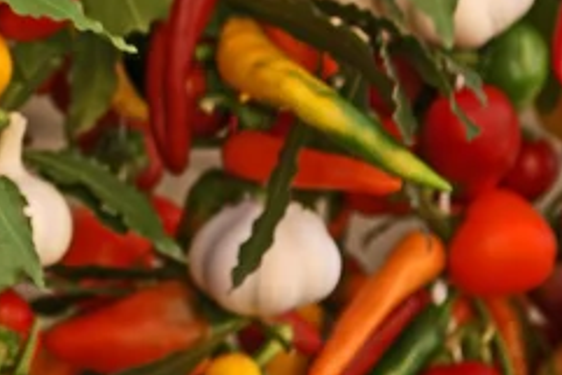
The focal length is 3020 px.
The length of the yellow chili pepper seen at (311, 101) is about 3 inches.
